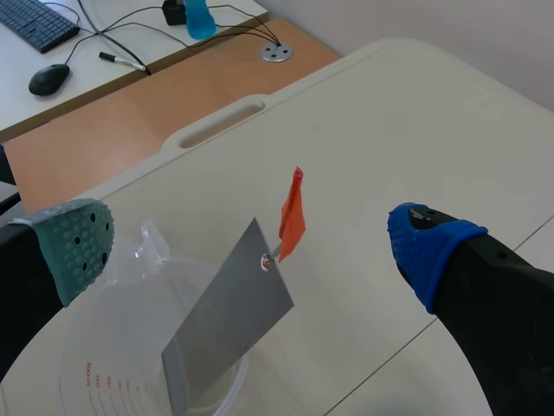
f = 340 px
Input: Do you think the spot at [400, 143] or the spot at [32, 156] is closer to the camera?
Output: The spot at [400, 143].
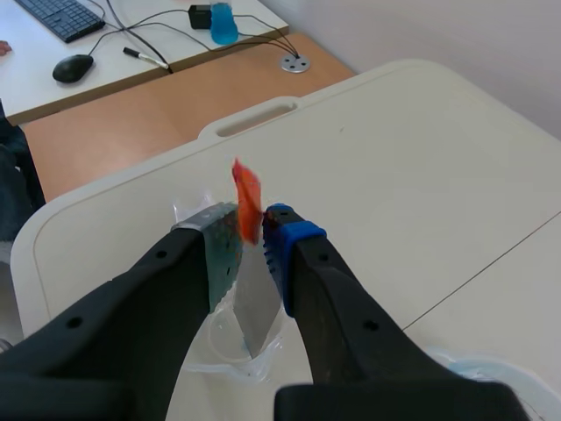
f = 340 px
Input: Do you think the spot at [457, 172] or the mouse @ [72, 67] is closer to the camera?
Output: The spot at [457, 172].
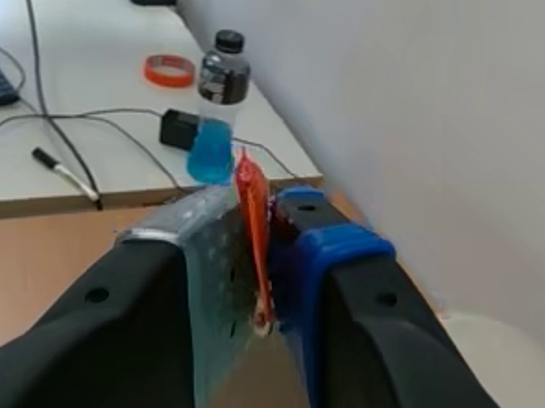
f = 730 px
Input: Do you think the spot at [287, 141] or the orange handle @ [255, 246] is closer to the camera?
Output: The orange handle @ [255, 246].
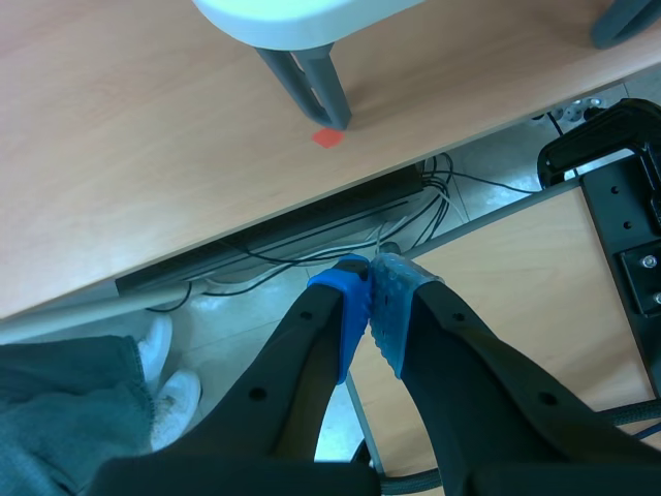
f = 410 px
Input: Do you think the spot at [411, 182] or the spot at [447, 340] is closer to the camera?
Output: The spot at [447, 340].
